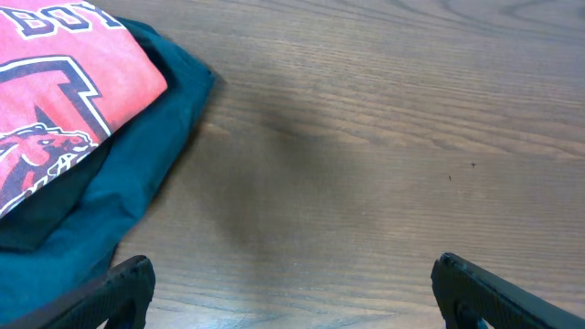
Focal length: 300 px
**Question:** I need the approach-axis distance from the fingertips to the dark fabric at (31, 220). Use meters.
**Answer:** 0.099 m

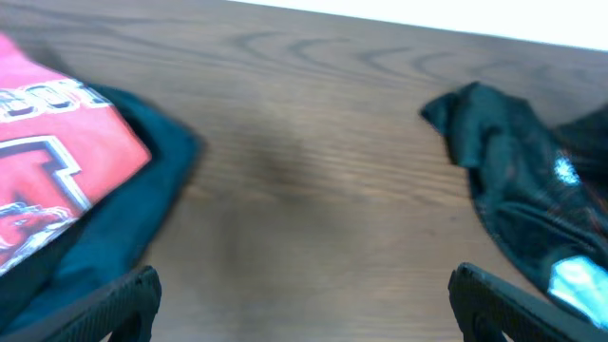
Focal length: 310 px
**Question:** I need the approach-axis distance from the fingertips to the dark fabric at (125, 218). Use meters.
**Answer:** 0.145 m

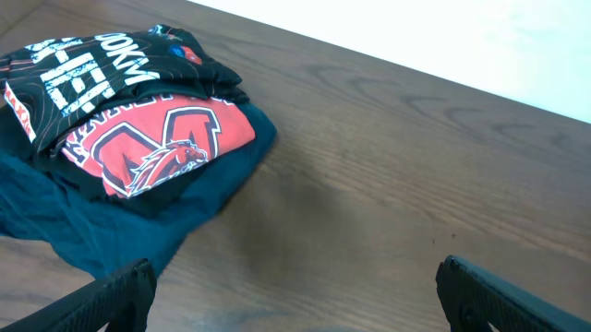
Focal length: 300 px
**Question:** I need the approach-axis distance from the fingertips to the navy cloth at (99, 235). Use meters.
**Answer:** 0.166 m

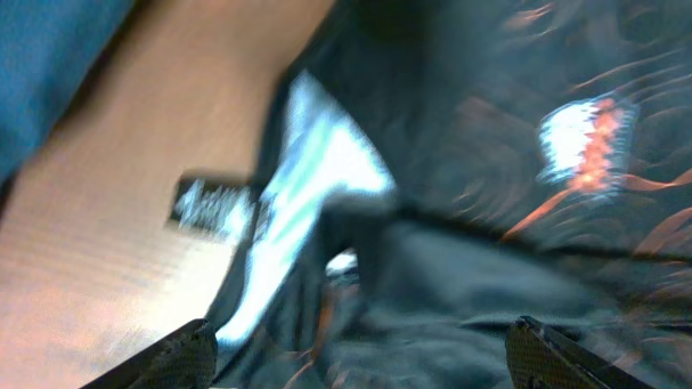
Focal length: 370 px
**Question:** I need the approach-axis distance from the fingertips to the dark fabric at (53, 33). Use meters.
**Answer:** 0.093 m

